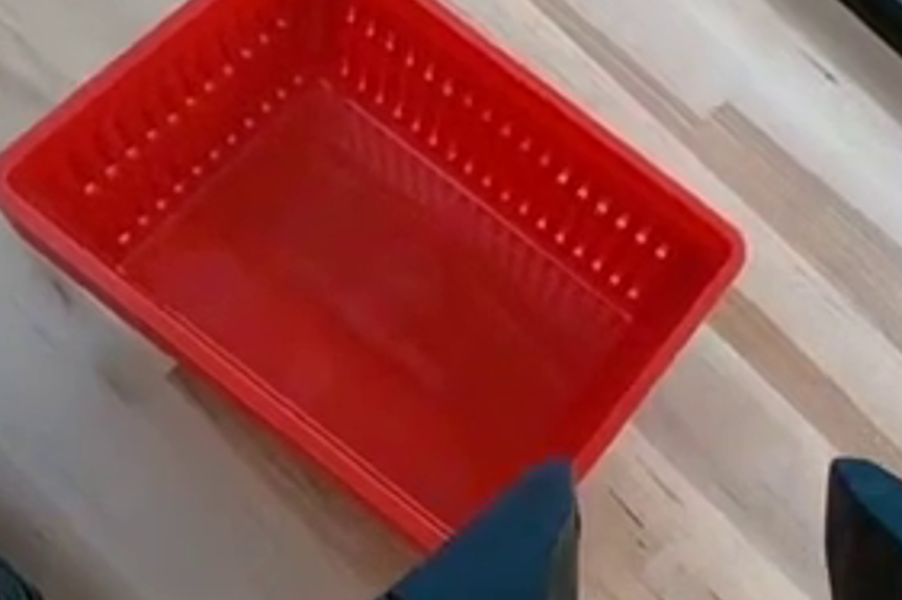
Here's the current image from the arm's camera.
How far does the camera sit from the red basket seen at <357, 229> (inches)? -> 12.8 inches.
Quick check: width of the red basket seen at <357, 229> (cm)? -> 15.7 centimetres.
